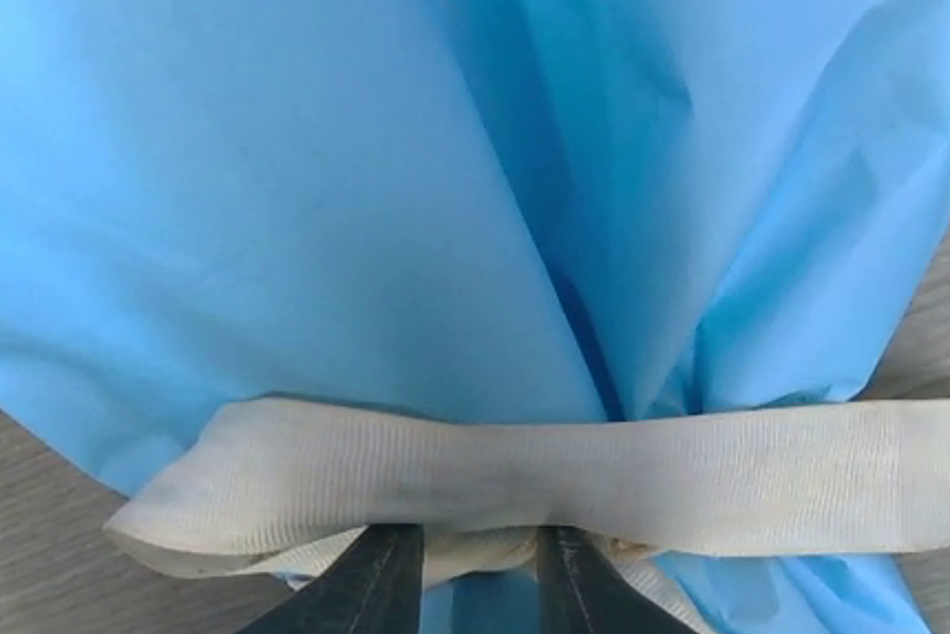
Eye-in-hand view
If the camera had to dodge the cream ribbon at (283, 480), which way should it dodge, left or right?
Right

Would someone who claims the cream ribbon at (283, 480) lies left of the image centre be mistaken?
No

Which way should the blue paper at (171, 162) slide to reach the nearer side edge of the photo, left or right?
Left

